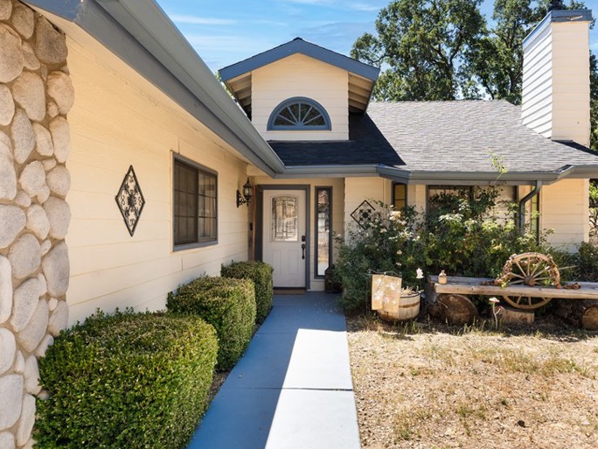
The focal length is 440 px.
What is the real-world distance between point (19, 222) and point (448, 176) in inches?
261

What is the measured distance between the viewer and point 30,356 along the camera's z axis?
237 cm

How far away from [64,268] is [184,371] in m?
0.94

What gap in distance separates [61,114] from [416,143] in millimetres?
7503

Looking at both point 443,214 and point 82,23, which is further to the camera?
point 443,214

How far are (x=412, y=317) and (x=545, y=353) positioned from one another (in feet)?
5.82

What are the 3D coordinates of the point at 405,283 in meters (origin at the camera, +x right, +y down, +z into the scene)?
(1.67, 0.92, 6.91)

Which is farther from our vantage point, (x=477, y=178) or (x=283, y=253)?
(x=283, y=253)

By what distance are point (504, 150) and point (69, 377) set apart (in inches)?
328

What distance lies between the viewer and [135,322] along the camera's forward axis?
10.2 feet

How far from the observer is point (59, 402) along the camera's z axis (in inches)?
94.1

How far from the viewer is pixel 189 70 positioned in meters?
2.88

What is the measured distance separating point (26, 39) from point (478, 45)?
23.8 metres

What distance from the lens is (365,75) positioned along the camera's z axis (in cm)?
876

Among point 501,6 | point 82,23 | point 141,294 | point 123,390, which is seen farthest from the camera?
point 501,6

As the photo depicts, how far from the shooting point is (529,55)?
990 cm

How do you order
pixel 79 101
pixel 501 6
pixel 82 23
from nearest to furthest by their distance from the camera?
pixel 82 23
pixel 79 101
pixel 501 6

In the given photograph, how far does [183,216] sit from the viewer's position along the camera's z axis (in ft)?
16.7

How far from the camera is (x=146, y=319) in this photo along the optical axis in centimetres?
324

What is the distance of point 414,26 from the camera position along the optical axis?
22.5m

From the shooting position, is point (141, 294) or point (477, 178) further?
point (477, 178)

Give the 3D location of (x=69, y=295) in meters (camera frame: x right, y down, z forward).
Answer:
(-1.43, 0.44, 2.82)

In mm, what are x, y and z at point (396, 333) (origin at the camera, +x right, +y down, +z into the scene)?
(1302, 1443, 5853)
